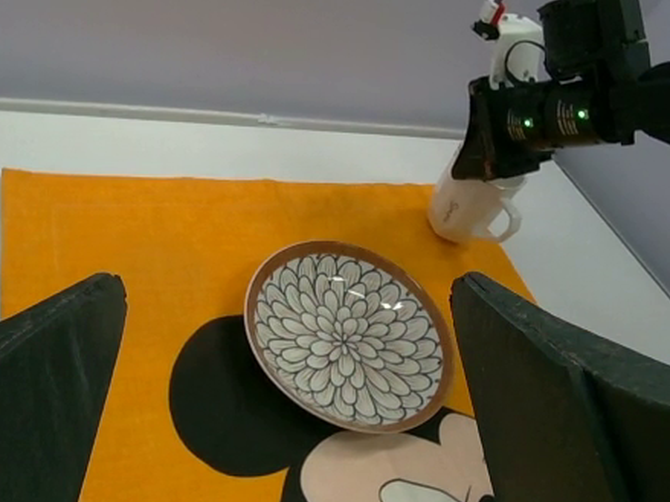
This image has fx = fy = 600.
Prompt: Estimate how far the plate near (347, 334) lies from the mug near (472, 208) in the physical scene. (Unit: cm) No need to be exact. Tell me briefly.
Response: As the crow flies, the mug near (472, 208) to the plate near (347, 334) is 22 cm.

Prompt: please estimate depth for the plate near (347, 334)
(Unit: cm) No need to be exact. Tell me briefly.
Response: From the viewpoint of this photo, the plate near (347, 334) is 58 cm away.

Prompt: The mug near (472, 208) is further than pixel (322, 478) by how much? (Unit: cm) No need to be exact. Tell me briefly.
Response: The mug near (472, 208) is more remote from the camera than pixel (322, 478) by 20 cm.

Prompt: Is pixel (499, 403) more than 27 cm from where the picture was taken?
Response: no

